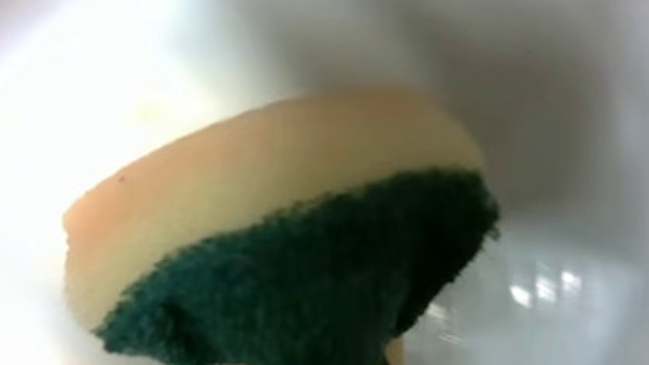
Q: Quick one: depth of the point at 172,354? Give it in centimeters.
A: 8.4 cm
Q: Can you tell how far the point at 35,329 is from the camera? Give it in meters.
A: 0.084 m
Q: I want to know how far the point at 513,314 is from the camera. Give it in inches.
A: 4.1 in
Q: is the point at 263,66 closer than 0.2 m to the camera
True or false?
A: True
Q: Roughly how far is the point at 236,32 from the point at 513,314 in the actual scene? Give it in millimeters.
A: 77 mm
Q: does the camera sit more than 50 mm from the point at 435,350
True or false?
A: True
